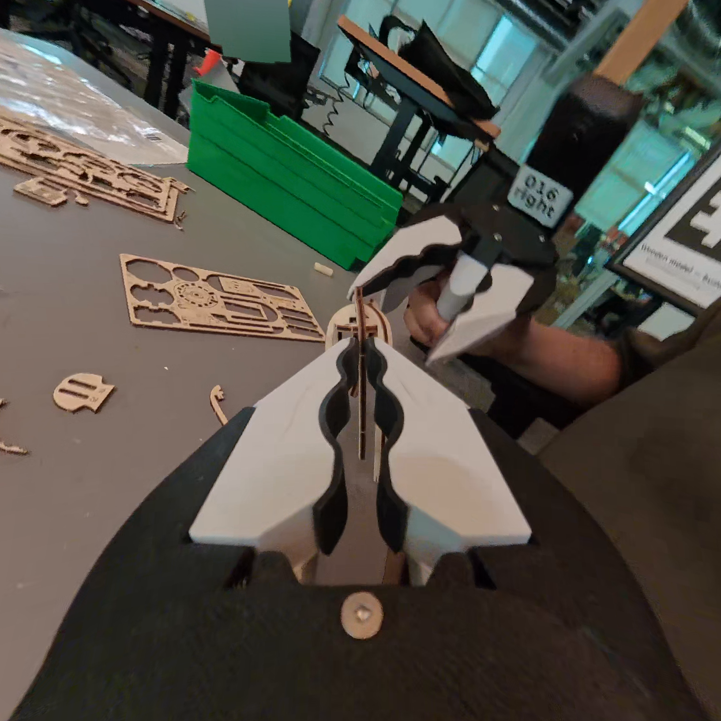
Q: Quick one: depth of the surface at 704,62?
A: Estimated at 292.4 centimetres.
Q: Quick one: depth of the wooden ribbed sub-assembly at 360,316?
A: Estimated at 14.8 centimetres.
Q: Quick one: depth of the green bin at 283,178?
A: Estimated at 47.7 centimetres.
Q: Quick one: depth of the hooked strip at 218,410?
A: Estimated at 22.8 centimetres.
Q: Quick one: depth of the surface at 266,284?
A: Estimated at 37.7 centimetres.
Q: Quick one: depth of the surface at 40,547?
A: Estimated at 14.2 centimetres.
